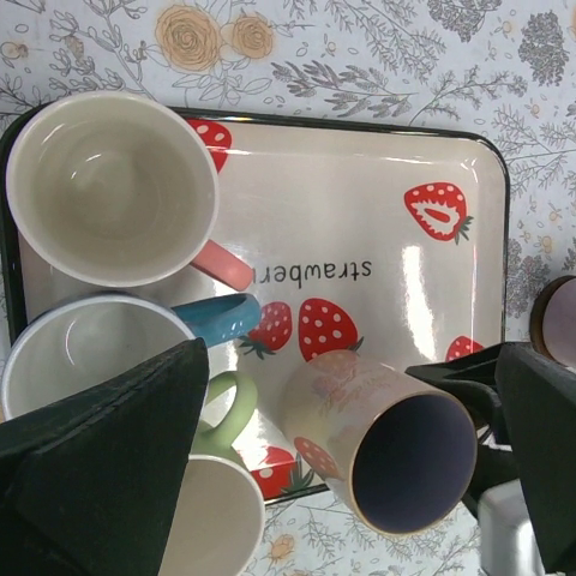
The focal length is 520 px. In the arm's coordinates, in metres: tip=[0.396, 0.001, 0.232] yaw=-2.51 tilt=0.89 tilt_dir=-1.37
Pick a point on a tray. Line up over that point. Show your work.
Tray: pixel (377, 204)
Spot straight below the gripper: (240, 310)
Error right in the picture ≈ 0.126 m
Error up in the picture ≈ 0.064 m
Picture right, in the arm's axes = (cos(yaw), sin(yaw)) = (cos(-2.51), sin(-2.51)) = (-0.807, -0.590)
Picture up, in the arm's axes = (-sin(yaw), cos(yaw)) = (0.590, -0.807)
Move = error right × picture right + error up × picture up = 0.126 × (-0.807, -0.590) + 0.064 × (0.590, -0.807) = (-0.064, -0.126) m
New position = tip + move = (0.396, 0.001) + (-0.064, -0.126) = (0.332, -0.125) m
Distance to move = √((-0.064)² + (-0.126)²) = 0.141 m
Lined up already (within 0.02 m)? 0.141 ≥ 0.02, so no
